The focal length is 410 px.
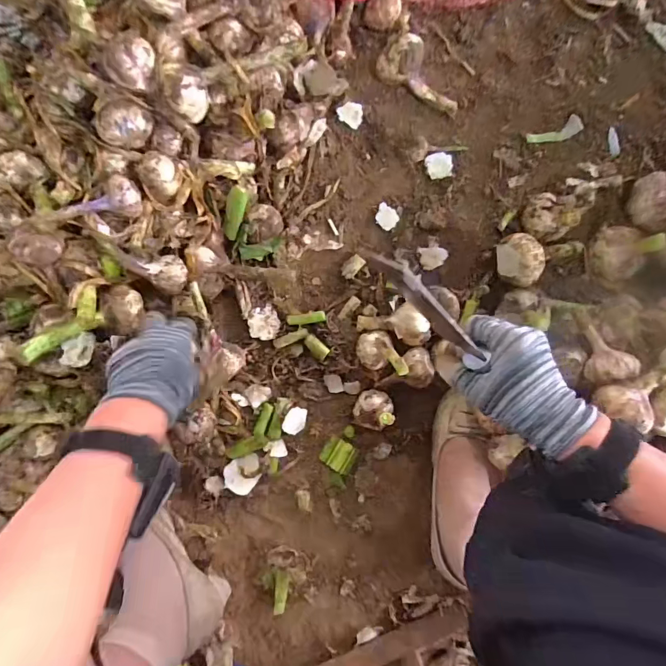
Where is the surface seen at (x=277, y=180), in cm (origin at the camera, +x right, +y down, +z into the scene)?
(-6.7, -18.2, 49.3)

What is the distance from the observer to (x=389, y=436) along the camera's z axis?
1.725ft

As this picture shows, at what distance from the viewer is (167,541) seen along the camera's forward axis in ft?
1.586

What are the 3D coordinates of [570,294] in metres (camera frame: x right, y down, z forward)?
(0.296, -0.048, 0.512)

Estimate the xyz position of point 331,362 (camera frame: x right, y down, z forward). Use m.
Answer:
(-0.002, 0.037, 0.513)

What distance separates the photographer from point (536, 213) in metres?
0.478

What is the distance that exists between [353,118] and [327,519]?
50.9 cm

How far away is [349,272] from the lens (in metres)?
0.504

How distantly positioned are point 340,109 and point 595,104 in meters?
0.307

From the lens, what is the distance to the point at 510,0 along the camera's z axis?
500 millimetres

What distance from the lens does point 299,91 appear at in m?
0.456

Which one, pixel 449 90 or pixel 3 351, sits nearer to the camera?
pixel 3 351

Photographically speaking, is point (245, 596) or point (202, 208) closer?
point (202, 208)

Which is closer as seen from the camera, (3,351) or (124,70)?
(124,70)

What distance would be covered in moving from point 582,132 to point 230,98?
0.410m

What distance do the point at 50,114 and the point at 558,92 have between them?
0.569 m

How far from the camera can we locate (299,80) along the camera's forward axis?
454 millimetres

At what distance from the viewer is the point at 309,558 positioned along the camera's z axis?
541 mm

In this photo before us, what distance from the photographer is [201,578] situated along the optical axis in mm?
489

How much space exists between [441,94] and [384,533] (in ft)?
1.840

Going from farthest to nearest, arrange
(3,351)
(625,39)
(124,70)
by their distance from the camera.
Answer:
1. (625,39)
2. (3,351)
3. (124,70)

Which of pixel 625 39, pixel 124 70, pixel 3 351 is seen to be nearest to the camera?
pixel 124 70

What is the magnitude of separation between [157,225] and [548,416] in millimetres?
427
